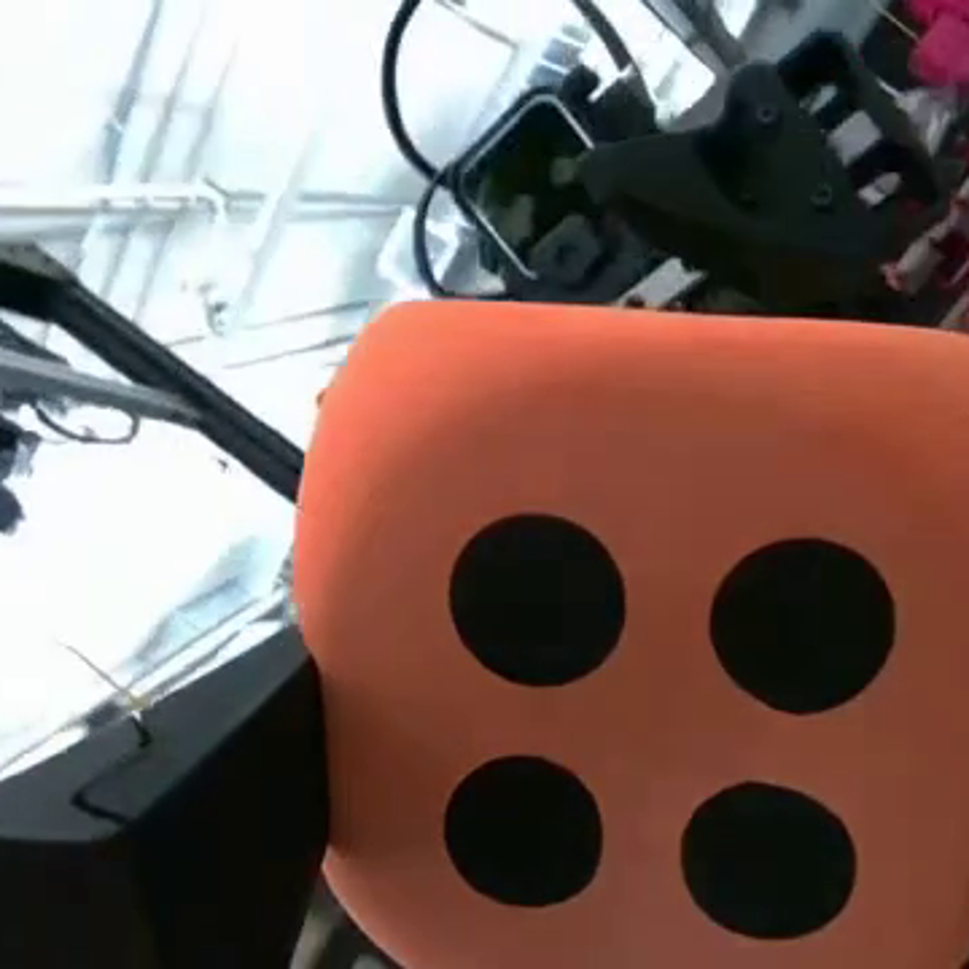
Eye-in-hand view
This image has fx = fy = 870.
Measure how far the orange spotted die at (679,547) is from the gripper's fingertips. I need it in meters.

Approx. 0.033 metres.

